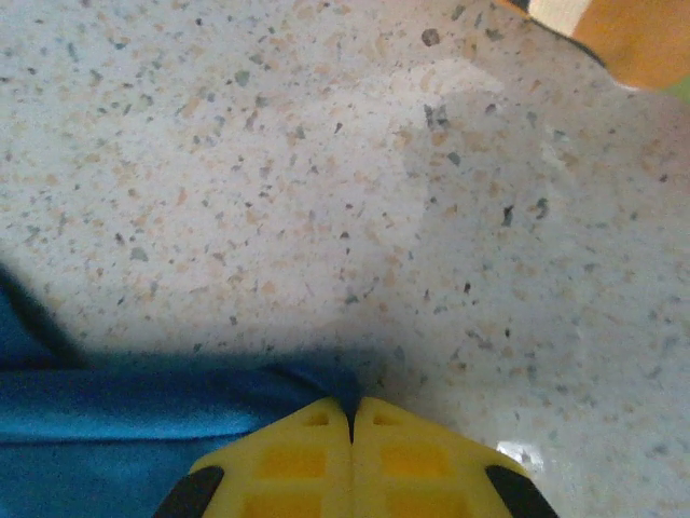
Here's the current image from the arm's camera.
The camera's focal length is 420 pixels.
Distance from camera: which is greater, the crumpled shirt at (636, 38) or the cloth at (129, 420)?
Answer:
I'd go with the cloth.
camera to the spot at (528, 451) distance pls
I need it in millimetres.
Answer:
Estimated at 99 millimetres.
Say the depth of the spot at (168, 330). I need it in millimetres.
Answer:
The spot at (168, 330) sits about 118 millimetres away.
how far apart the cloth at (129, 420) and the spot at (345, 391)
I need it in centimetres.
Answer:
About 5.5 centimetres, straight-line.
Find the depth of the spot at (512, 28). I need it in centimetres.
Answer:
About 8.0 centimetres.
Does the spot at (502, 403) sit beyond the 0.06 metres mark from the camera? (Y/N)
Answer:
Y
